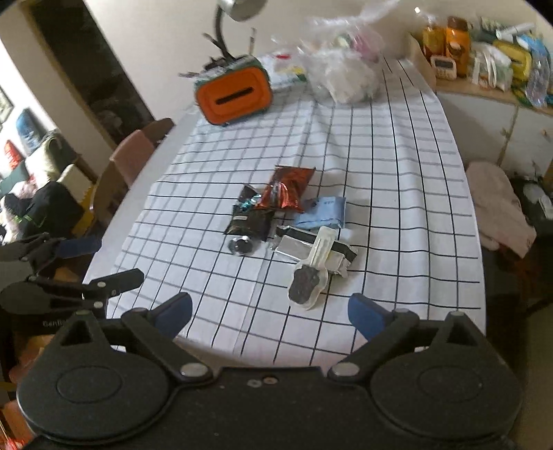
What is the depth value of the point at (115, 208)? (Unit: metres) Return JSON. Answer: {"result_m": 0.738}
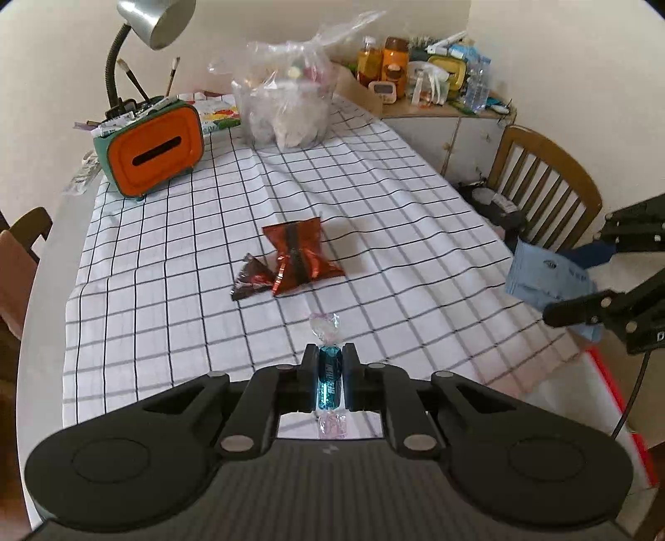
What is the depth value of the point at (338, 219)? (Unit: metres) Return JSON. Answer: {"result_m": 0.467}
